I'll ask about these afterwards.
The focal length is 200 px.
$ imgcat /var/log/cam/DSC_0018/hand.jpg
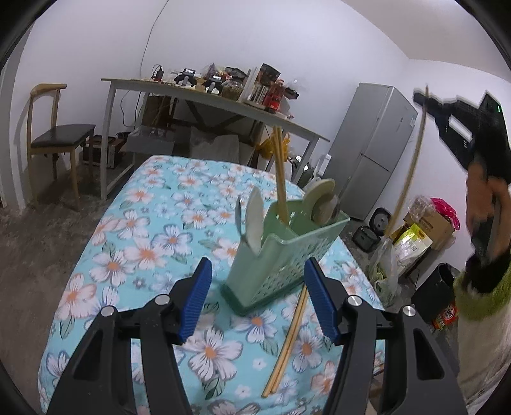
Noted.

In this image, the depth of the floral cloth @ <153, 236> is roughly 302 mm.
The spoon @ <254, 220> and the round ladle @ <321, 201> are 141 mm apart.
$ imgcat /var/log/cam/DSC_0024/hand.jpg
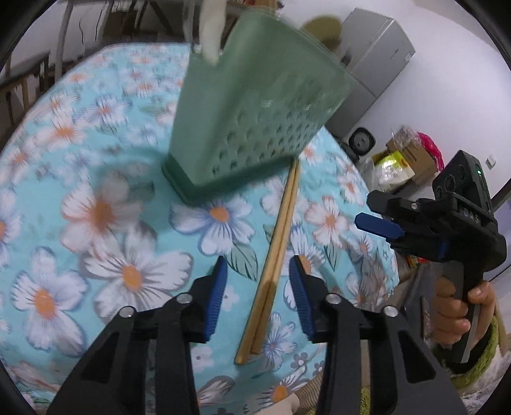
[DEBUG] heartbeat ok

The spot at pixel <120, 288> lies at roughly 90 mm from the camera.
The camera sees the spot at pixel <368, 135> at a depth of 1517 mm.
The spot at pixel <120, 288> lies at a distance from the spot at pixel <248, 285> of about 87 mm.
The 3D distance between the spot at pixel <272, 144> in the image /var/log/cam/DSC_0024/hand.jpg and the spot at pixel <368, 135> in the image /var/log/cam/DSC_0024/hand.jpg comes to 1837 mm.
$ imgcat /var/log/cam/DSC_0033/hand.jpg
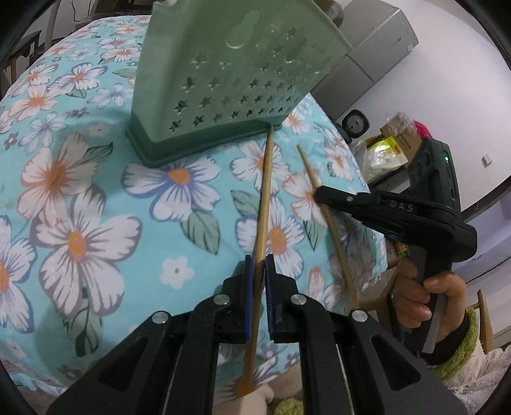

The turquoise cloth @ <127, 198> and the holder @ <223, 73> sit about 94 mm from each other.
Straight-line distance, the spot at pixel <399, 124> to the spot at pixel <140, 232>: 1944 mm.
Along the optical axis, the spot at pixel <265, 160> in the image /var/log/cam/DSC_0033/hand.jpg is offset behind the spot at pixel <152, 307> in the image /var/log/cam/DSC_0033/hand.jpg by 99 mm.
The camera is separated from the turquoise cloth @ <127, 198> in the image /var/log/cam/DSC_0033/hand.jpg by 100 mm.
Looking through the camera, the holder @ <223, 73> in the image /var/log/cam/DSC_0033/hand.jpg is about 93 mm away.
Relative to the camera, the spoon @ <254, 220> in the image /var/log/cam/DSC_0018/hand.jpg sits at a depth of 190 mm.
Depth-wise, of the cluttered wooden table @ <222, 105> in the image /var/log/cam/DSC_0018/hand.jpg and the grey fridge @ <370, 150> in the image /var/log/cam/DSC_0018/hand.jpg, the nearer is the cluttered wooden table.
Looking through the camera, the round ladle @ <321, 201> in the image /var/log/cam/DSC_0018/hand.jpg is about 285 mm away.
